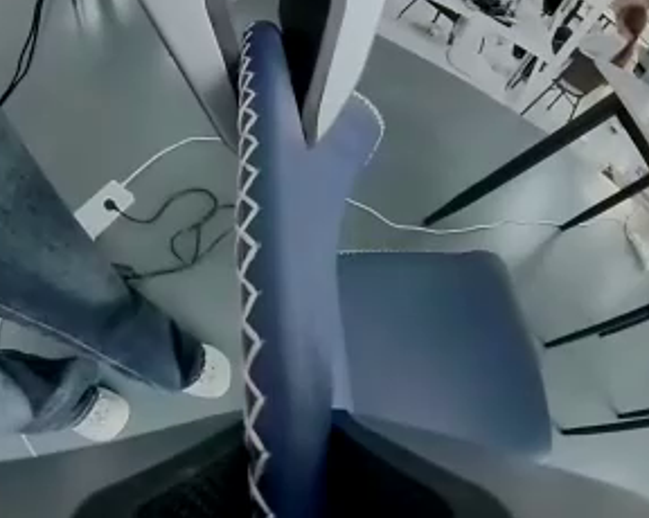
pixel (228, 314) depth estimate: 872 mm
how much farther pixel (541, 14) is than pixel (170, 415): 915 mm
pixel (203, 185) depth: 1003 mm
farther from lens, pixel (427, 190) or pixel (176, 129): pixel (427, 190)
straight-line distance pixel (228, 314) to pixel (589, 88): 2632 mm
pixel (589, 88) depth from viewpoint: 1862 mm
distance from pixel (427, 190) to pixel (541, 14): 1653 mm
